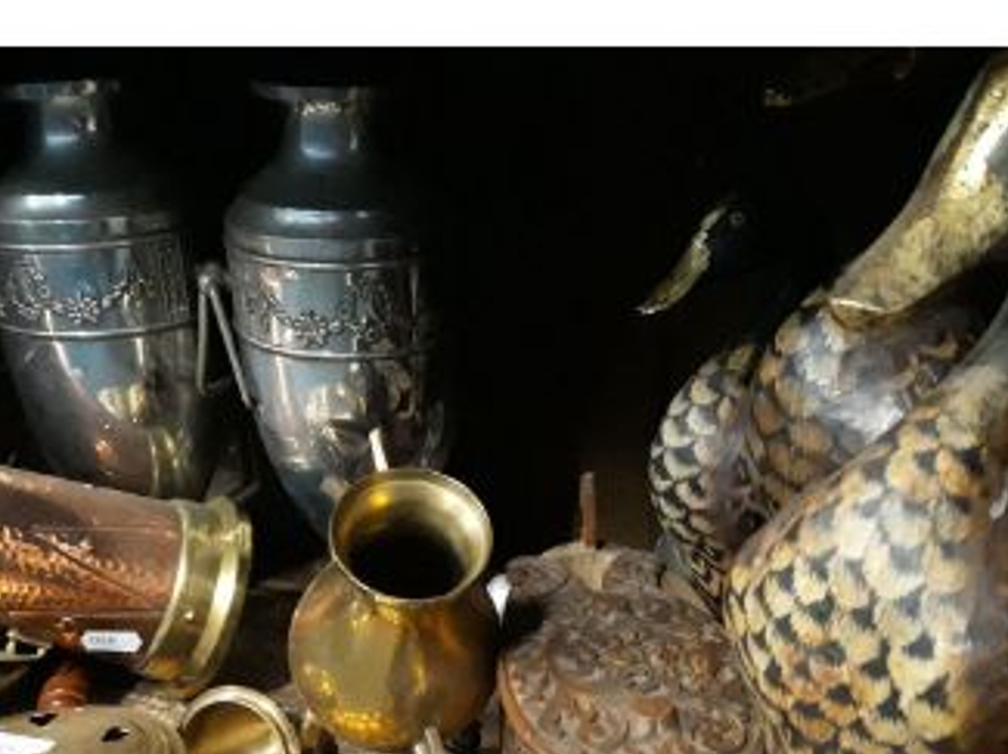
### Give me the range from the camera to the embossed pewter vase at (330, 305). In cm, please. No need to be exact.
about 99cm

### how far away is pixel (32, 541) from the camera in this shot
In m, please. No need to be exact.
about 0.97m

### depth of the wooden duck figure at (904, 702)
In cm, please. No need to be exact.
about 70cm

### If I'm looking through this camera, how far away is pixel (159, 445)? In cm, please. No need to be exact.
about 110cm

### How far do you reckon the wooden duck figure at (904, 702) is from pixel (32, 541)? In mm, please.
about 465mm

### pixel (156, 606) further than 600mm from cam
yes

